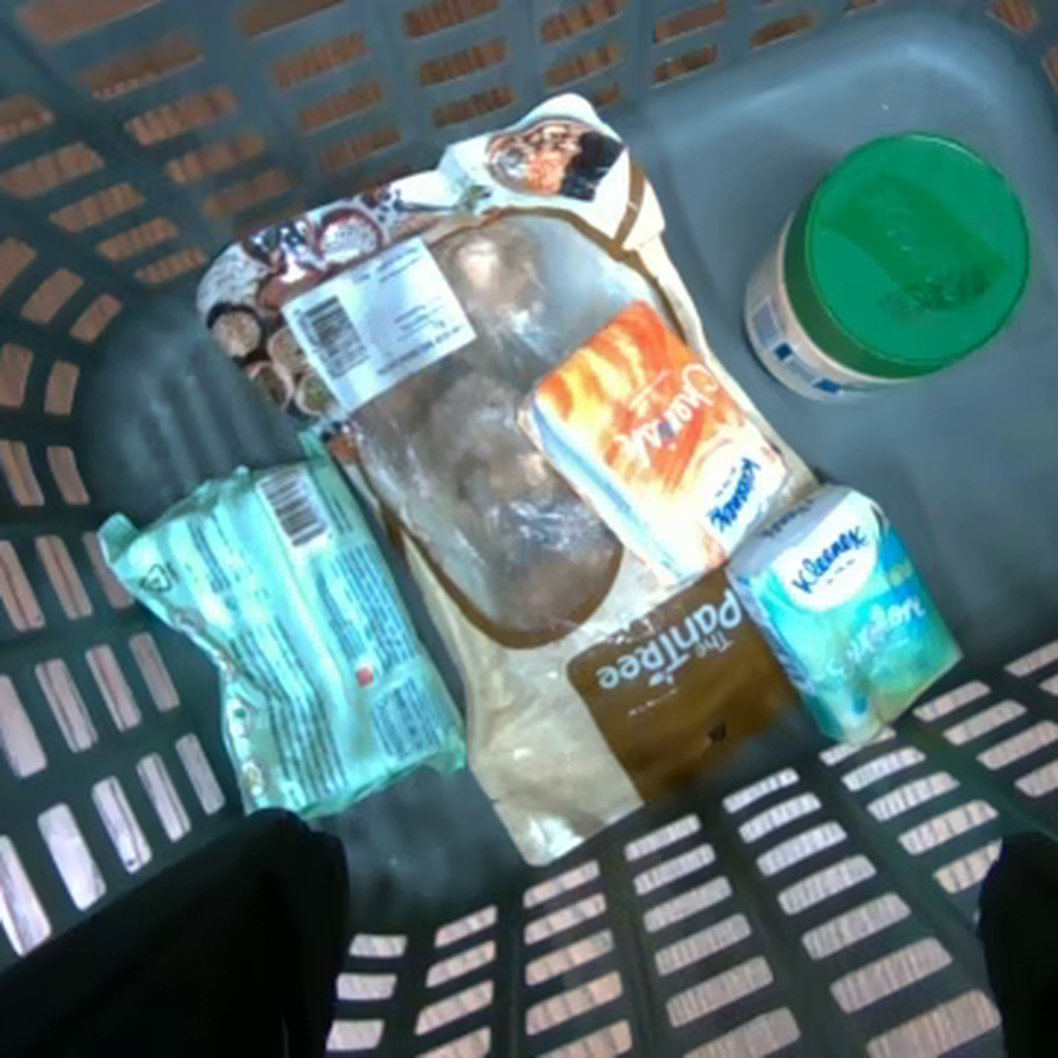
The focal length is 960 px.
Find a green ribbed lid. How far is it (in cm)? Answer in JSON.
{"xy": [906, 236], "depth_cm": 26.1}
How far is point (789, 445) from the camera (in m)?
0.34
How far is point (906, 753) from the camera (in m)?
0.30
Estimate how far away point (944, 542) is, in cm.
34.9
